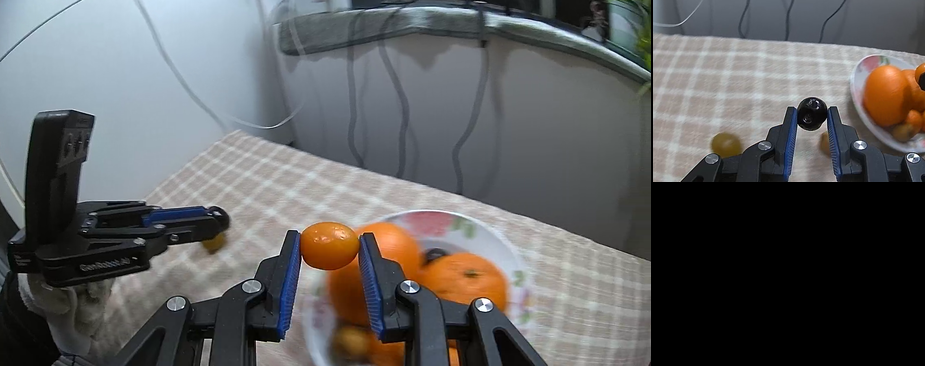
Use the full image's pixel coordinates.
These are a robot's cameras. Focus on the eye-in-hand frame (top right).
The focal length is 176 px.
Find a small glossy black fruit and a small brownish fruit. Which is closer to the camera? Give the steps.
Small glossy black fruit: at (812, 113), depth ≈ 11.8 cm
Small brownish fruit: at (824, 142), depth ≈ 17.8 cm
Depths: 11.8 < 17.8
Closer to the camera: small glossy black fruit
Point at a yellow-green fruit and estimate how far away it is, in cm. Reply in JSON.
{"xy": [725, 143], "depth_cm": 14.3}
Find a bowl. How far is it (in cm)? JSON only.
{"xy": [857, 77], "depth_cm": 24.3}
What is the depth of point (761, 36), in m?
0.50
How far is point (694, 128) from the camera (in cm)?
16.1
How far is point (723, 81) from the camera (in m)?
0.22
